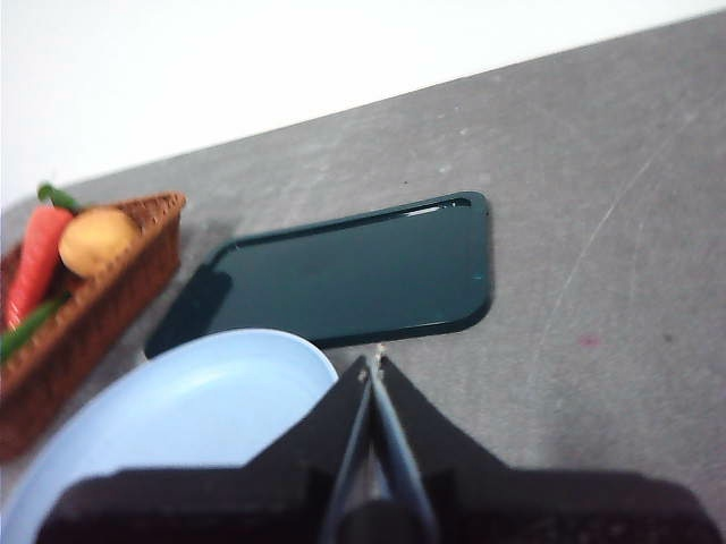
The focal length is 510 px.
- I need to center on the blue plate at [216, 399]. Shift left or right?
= left
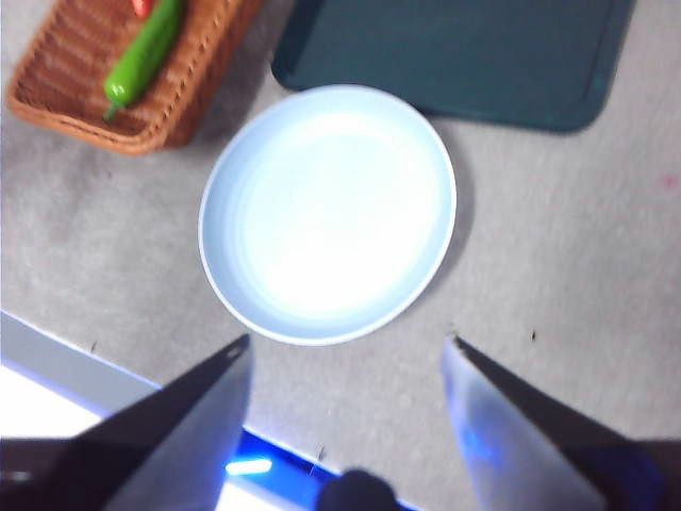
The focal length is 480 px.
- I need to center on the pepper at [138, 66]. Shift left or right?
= left
